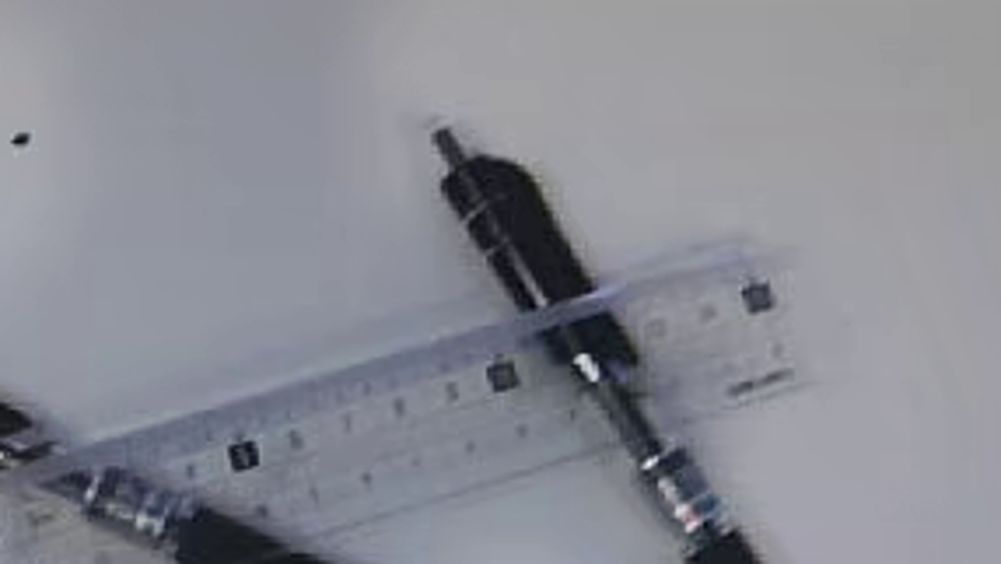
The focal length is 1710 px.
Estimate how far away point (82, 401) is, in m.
0.323
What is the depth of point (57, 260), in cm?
32.6
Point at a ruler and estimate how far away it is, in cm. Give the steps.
Position in the image: (425, 422)
Opposite edges: (349, 367), (395, 514)
Size in pixels = sqrt((395 - 349)**2 + (514 - 367)**2) = 154 px
True size ~ 2.8 cm
Distance from the camera = focal length * true size / size in pixels = 1710 * 2.8 / 154 = 31.1 cm
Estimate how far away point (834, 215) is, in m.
0.329
